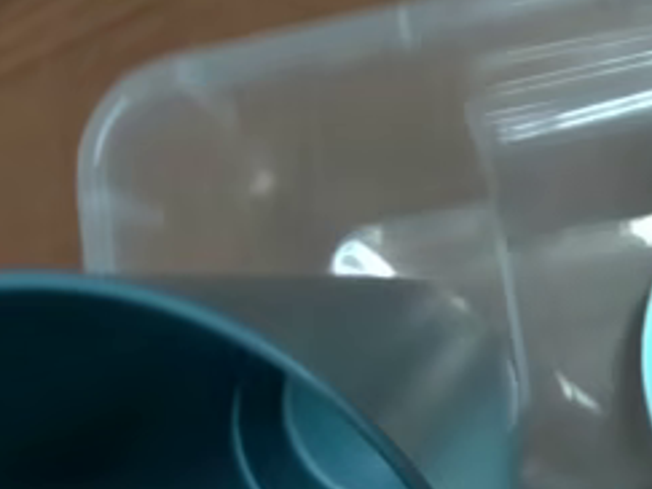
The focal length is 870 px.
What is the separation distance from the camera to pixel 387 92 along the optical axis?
0.753ft

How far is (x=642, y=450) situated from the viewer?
0.29m

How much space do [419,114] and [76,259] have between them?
0.21m

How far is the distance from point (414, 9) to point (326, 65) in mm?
26

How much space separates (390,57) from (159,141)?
0.07m

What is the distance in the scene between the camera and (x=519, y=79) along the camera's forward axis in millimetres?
222

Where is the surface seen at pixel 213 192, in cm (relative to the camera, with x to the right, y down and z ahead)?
(-3.0, -1.4, 25.9)

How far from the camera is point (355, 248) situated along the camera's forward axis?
34.2cm

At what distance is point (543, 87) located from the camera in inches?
8.84

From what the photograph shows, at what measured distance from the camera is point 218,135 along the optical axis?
24.6cm

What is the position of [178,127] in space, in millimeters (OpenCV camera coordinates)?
(-36, -30, 240)

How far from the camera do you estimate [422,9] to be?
21.2cm

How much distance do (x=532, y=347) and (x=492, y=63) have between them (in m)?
0.13

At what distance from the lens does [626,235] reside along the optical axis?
0.31 metres

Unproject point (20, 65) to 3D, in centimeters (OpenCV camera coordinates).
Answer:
(-13.1, -7.8, 42.7)

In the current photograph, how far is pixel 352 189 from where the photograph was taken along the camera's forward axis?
289 mm
